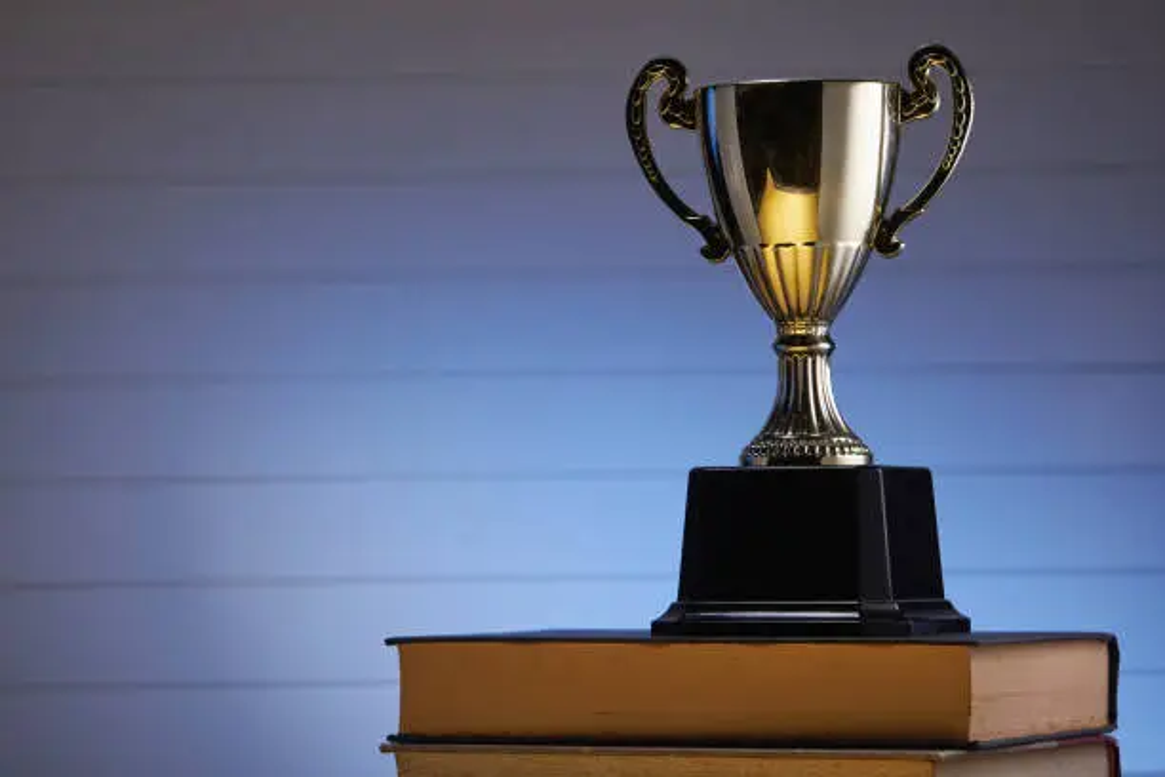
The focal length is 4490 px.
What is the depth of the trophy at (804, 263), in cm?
159.9
